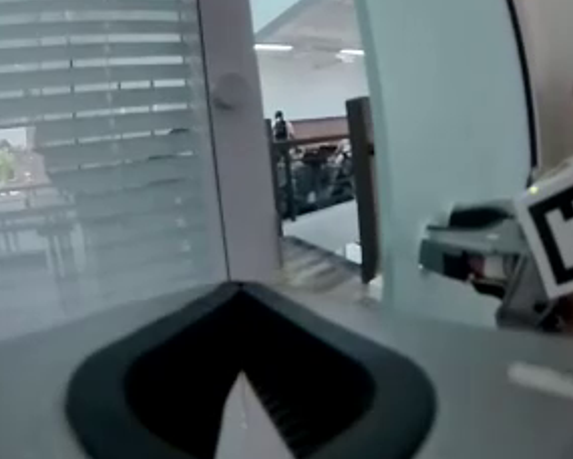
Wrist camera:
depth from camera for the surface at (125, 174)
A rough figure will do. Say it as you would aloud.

two hundred ten millimetres

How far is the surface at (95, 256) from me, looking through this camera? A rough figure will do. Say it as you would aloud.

two hundred thirteen millimetres

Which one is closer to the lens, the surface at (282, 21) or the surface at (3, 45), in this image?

the surface at (3, 45)

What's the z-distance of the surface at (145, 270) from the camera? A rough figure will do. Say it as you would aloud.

two hundred thirty-nine millimetres

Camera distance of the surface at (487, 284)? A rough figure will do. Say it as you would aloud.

two hundred eight millimetres

